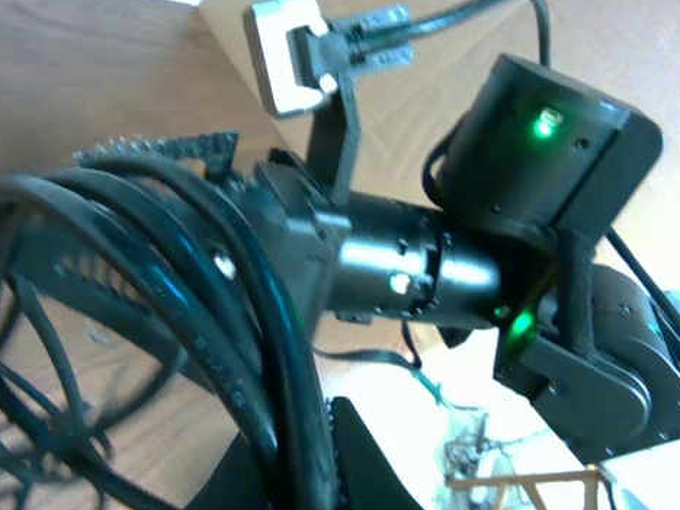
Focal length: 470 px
point (355,282) camera distance = 0.191m
point (295,225) camera range = 0.144m
camera-nearest of point (552,90) and point (76,77) = point (552,90)
distance from point (87,105) to point (552,90) = 0.586m
point (87,105) z-depth = 0.581m
measured depth of point (193,112) = 0.739m
